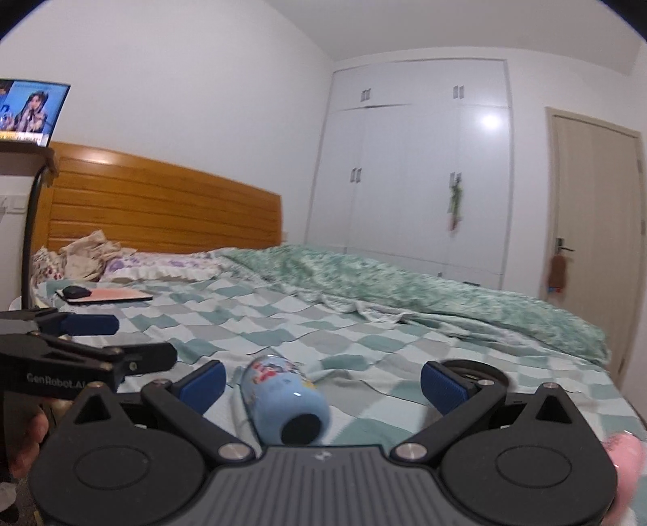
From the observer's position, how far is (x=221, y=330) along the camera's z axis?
26.36 inches

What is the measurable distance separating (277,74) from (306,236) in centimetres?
152.7

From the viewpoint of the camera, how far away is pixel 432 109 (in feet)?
6.761

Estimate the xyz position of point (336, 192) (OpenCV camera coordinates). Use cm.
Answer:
(9.1, -89.6, 259.2)

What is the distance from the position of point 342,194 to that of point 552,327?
6.915 ft

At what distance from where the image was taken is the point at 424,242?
2.186 meters

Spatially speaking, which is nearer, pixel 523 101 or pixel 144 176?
pixel 144 176

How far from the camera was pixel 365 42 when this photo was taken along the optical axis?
84.59 inches

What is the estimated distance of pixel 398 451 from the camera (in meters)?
0.057

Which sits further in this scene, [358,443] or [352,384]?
[352,384]

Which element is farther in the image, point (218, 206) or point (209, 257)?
point (218, 206)

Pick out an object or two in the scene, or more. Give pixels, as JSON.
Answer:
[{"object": "pink cup", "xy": [625, 465]}]

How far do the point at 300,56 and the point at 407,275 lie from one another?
7.846 feet

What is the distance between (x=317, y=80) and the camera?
241.8 centimetres

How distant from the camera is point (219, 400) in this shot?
35.4 centimetres

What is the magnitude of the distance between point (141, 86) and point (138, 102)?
111mm

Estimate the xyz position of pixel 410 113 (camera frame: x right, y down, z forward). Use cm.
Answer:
(72.0, -152.2, 216.6)

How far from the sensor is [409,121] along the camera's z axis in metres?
2.178
